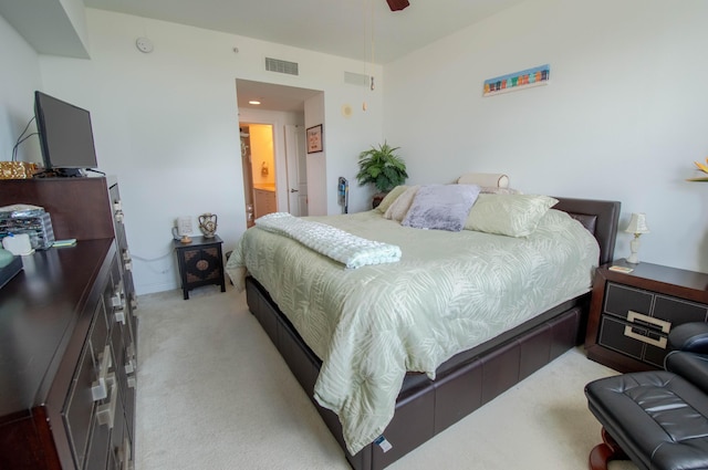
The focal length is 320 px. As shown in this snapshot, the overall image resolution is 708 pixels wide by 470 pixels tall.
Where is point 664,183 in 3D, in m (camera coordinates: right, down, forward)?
(2.16, -0.36, 2.24)

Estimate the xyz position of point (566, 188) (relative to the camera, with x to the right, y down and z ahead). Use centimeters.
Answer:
(184, -40, 277)

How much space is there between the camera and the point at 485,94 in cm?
328

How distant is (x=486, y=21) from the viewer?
126 inches

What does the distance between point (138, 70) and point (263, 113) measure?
7.52 feet

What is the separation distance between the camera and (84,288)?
1040mm

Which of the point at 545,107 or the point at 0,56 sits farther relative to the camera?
the point at 545,107

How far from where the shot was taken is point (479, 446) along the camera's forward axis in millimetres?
1574

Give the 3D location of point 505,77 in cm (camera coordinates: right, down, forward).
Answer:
(146, -151, 309)

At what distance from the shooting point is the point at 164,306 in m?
3.13

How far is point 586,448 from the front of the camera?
5.12 feet

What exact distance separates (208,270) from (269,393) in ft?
6.05

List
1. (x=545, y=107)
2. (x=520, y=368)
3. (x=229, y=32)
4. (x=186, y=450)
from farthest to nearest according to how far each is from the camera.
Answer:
(x=229, y=32)
(x=545, y=107)
(x=520, y=368)
(x=186, y=450)

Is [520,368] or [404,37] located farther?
[404,37]

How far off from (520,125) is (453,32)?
136 centimetres

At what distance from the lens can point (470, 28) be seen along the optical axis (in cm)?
334

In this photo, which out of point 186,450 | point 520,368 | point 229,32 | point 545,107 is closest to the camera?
point 186,450

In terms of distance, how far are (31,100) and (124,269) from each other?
1.66 meters

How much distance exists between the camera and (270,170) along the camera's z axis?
24.1 ft

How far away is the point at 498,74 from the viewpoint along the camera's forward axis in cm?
315

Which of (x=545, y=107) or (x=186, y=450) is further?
(x=545, y=107)

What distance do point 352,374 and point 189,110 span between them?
3319 mm

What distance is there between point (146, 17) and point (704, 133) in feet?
15.1
